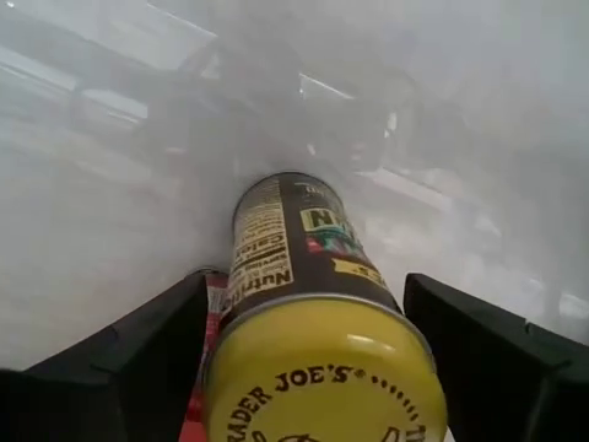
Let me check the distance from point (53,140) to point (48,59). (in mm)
31 millimetres.
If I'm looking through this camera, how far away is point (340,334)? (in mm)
73 millimetres.
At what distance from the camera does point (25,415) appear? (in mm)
38 millimetres.
